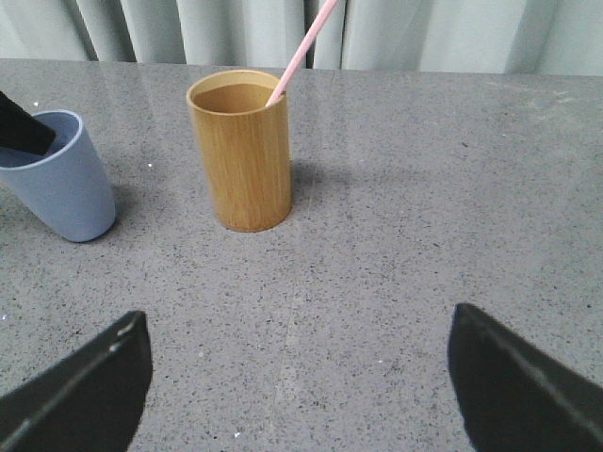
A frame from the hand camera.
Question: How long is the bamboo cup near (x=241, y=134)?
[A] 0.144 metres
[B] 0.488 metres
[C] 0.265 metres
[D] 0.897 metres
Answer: A

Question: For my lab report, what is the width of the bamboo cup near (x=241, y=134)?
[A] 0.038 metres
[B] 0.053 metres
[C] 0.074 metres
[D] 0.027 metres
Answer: C

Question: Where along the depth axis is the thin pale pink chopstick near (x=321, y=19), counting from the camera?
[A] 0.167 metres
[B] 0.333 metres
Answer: B

